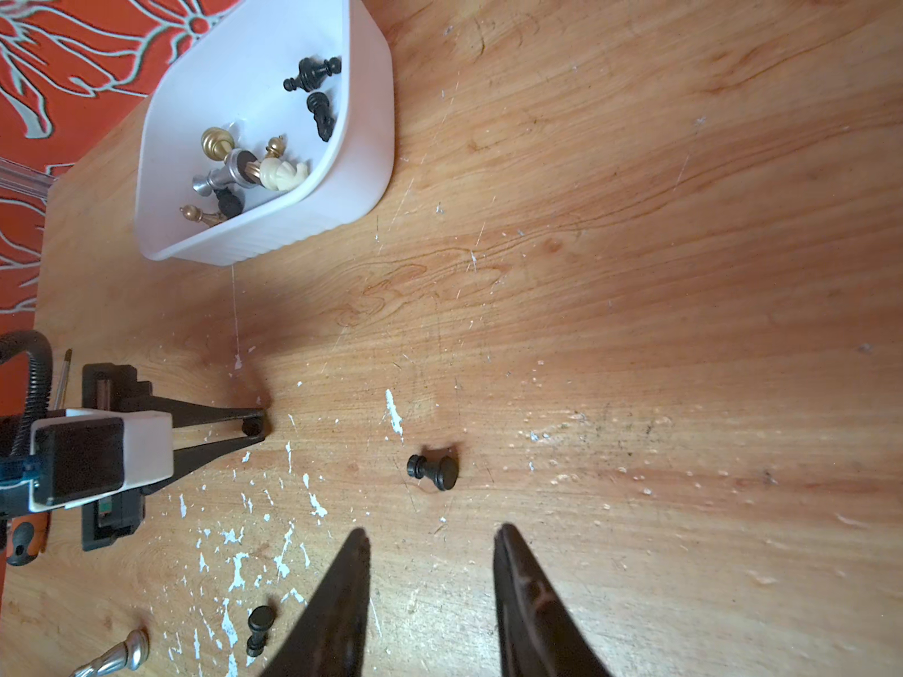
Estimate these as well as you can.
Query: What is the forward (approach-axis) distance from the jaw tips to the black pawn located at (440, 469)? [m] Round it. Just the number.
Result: 0.09
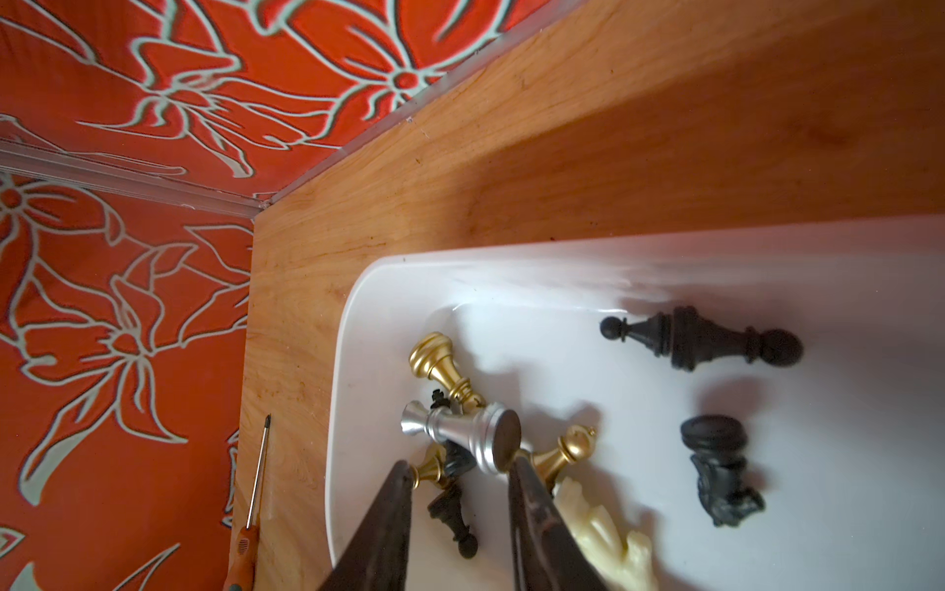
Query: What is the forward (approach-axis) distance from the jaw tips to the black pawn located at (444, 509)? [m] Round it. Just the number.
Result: 0.05
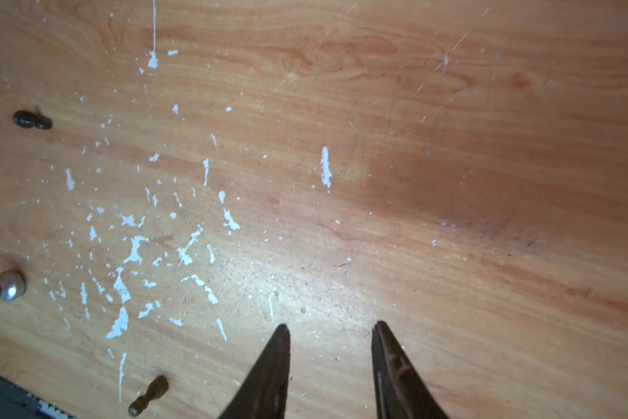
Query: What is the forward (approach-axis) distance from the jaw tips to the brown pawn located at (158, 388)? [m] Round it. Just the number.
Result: 0.06
